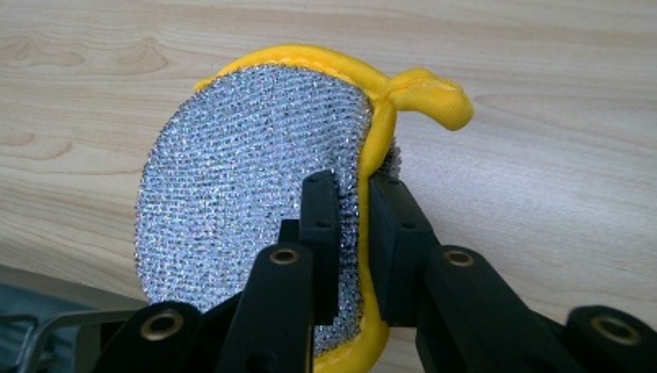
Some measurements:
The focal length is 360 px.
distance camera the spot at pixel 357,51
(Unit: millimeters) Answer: It's 183 millimeters away.
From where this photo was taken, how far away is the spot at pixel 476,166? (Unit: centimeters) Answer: The spot at pixel 476,166 sits about 15.3 centimeters away.
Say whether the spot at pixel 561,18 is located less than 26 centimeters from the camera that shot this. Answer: Yes
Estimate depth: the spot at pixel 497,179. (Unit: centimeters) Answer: Estimated at 15.0 centimeters.
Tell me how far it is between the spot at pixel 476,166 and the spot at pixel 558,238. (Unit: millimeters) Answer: ~41 millimeters
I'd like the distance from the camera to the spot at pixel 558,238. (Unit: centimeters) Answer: Somewhere near 13.8 centimeters.
